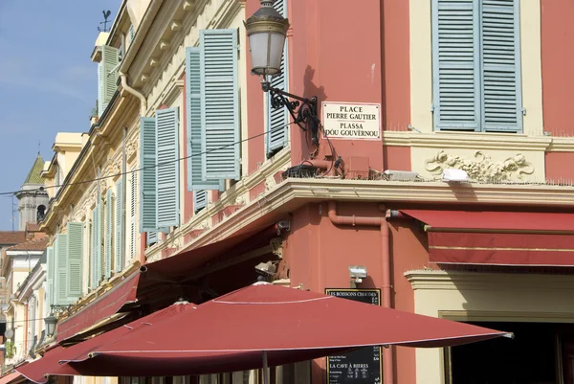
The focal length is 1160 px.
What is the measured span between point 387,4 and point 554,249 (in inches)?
119

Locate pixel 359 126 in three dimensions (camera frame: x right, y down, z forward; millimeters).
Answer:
(698, -629, 11180)

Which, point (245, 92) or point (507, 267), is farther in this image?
point (245, 92)

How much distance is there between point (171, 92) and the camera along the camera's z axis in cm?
1884

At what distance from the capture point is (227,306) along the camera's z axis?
8.47 meters

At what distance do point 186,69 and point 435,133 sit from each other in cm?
472

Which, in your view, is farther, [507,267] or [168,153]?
[168,153]

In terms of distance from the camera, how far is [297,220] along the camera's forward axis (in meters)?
11.5

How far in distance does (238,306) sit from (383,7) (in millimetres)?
4357

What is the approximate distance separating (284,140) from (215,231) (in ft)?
7.01

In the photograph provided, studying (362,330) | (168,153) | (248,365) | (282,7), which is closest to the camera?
(362,330)

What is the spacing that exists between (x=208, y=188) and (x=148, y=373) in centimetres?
487

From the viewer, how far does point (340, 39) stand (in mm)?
11328

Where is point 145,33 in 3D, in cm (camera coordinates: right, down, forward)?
(-241, -271, 1977)

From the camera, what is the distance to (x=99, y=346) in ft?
27.7

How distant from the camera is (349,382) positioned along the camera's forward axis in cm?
1070

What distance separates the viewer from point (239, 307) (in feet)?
27.6

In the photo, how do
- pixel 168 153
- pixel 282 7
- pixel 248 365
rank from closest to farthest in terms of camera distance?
pixel 248 365
pixel 282 7
pixel 168 153

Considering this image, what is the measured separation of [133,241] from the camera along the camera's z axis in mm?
23469

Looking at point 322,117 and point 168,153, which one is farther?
point 168,153

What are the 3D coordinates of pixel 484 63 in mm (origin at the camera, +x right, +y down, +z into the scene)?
(2005, -1301, 11734)

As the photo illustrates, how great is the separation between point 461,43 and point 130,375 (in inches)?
186

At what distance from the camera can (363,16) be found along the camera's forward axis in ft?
37.4
